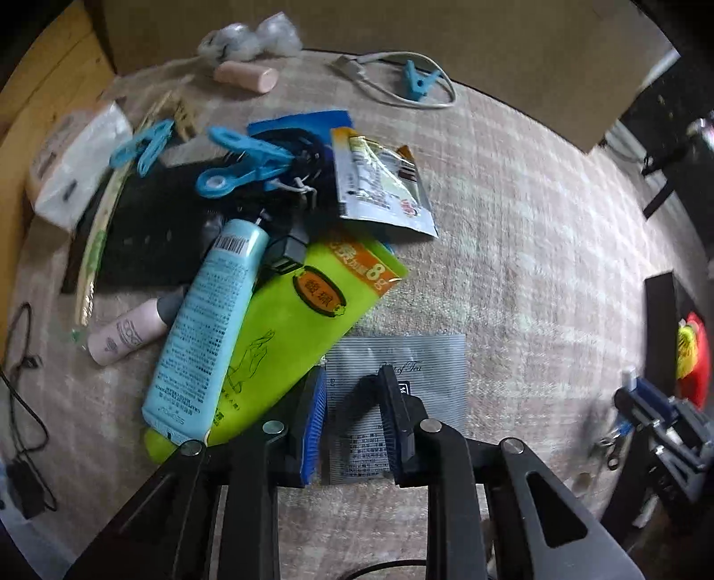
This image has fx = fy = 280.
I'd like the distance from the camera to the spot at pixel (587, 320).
0.175 meters
